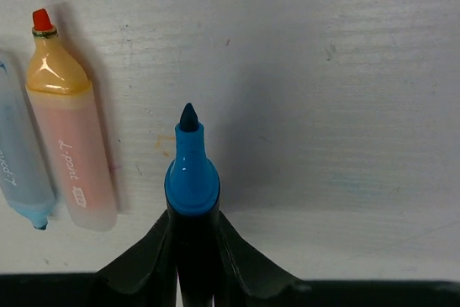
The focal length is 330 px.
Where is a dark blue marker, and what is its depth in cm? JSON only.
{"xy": [192, 182], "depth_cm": 9.8}
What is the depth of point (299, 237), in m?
0.16
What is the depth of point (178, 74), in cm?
11.5
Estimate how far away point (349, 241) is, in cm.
15.2
